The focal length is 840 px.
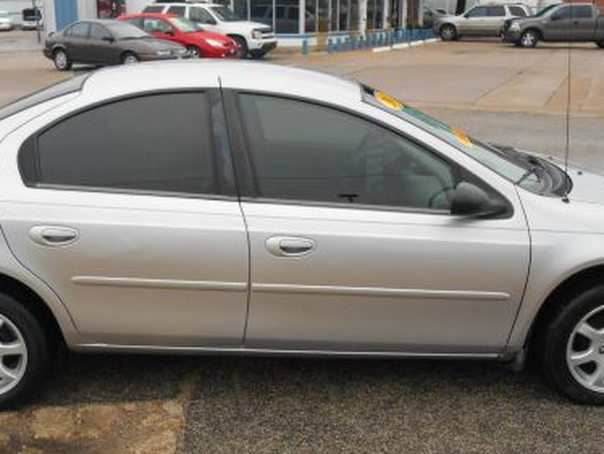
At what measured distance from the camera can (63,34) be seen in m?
23.4

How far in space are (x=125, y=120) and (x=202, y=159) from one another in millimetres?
405

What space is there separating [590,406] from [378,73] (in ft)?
64.9

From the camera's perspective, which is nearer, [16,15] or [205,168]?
[205,168]

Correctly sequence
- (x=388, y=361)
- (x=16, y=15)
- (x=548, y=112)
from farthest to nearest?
(x=16, y=15)
(x=548, y=112)
(x=388, y=361)

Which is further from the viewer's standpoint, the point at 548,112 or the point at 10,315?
the point at 548,112

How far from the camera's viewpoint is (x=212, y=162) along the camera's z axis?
3747 millimetres

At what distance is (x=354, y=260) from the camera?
3669 millimetres

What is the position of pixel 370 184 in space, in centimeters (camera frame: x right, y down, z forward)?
(31, -19, 380)

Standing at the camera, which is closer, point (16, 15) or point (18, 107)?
point (18, 107)

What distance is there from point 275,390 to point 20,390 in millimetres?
1229

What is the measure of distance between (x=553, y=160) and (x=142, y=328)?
262 centimetres

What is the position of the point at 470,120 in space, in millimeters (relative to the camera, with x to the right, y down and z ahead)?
(2880, -1812, 14628)

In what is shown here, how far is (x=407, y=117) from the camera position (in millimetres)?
3995

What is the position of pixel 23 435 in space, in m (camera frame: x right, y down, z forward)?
(-1.26, 0.94, 3.69)

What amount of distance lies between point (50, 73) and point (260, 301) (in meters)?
21.3

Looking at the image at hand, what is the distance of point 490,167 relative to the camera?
12.9ft

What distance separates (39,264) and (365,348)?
5.00ft

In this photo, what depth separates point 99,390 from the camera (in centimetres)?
414

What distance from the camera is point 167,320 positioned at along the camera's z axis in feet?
12.4

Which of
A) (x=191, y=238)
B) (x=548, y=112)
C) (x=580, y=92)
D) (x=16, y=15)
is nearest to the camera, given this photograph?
(x=191, y=238)

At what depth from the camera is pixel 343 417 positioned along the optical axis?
3883mm

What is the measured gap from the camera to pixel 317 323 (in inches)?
149
